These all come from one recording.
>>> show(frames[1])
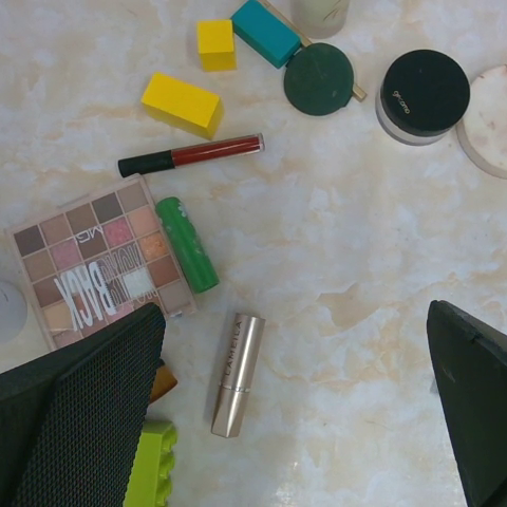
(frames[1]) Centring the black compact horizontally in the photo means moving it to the left.
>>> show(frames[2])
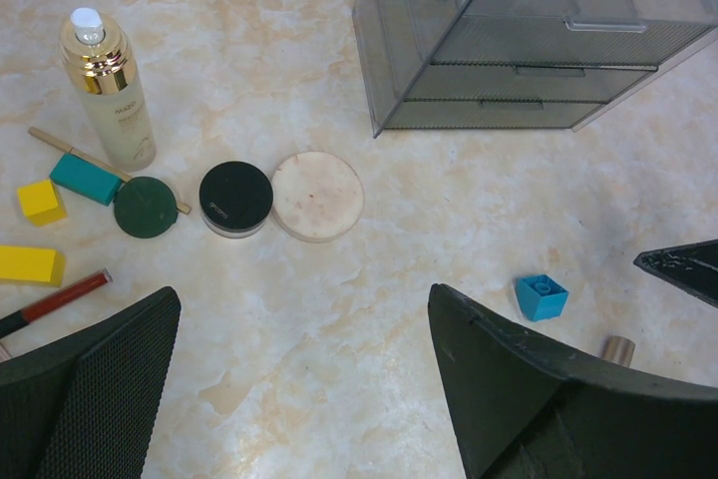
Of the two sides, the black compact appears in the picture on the left.
